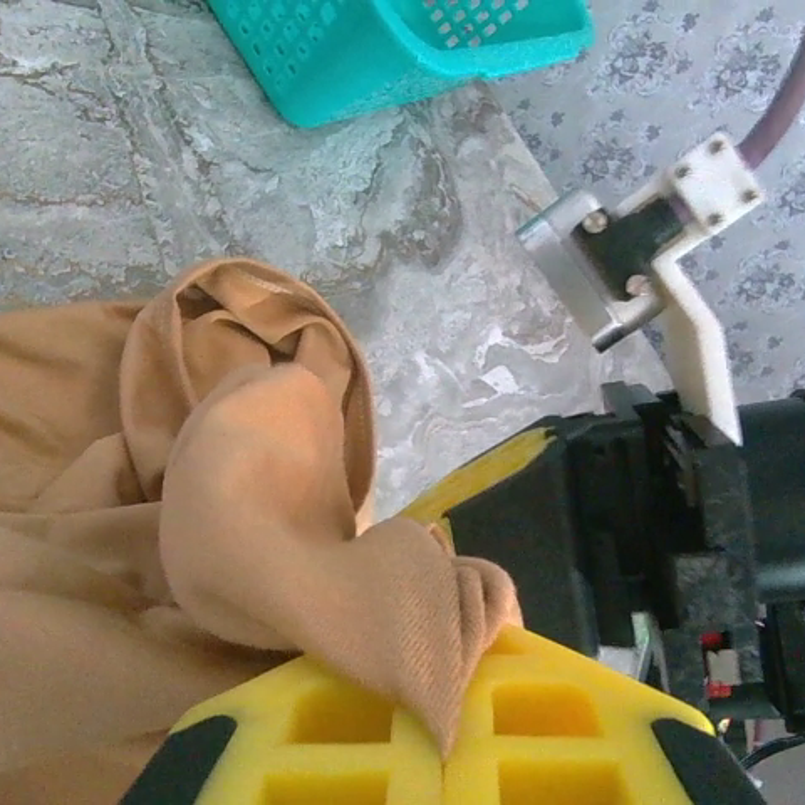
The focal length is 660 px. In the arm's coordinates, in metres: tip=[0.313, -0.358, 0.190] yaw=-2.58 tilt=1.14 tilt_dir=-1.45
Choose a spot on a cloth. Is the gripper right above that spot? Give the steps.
Cloth: pixel (128, 485)
Where the gripper would land: (69, 712)
Gap right in the image ≈ -0.006 m (as if seen from straight overhead; perspective puts the point's pixel right of the landing spot)
Gap up in the image ≈ 0.067 m
Image right, in the arm's axes = (cos(yaw), sin(yaw)) = (cos(-2.58), sin(-2.58)) = (-0.846, -0.533)
Image up, in the arm's axes = (-sin(yaw), cos(yaw)) = (0.533, -0.846)
Move = gap right * image right + gap up * image up = -0.006 * (-0.846, -0.533) + 0.067 * (0.533, -0.846) = (0.041, -0.053) m
Goal = tip + move = (0.313, -0.358) + (0.041, -0.053) = (0.354, -0.411) m
Distance to move = sqrt(0.041^2 + (-0.053)^2) = 0.067 m
Lined up (within 0.02 m)? 0.067 >= 0.02, so no
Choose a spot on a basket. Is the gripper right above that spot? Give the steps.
Basket: pixel (329, 59)
Where the gripper would land: (69, 712)
Gap right in the image ≈ 0.023 m
Gap up in the image ≈ 0.279 m
Image right, in the arm's axes = (cos(yaw), sin(yaw)) = (cos(-2.58), sin(-2.58)) = (-0.846, -0.533)
Image up, in the arm's axes = (-sin(yaw), cos(yaw)) = (0.533, -0.846)
Move = gap right * image right + gap up * image up = 0.023 * (-0.846, -0.533) + 0.279 * (0.533, -0.846) = (0.129, -0.248) m
Goal = tip + move = (0.313, -0.358) + (0.129, -0.248) = (0.442, -0.606) m
Distance to move = sqrt(0.129^2 + (-0.248)^2) = 0.280 m
Lined up (within 0.02 m)? 0.280 >= 0.02, so no
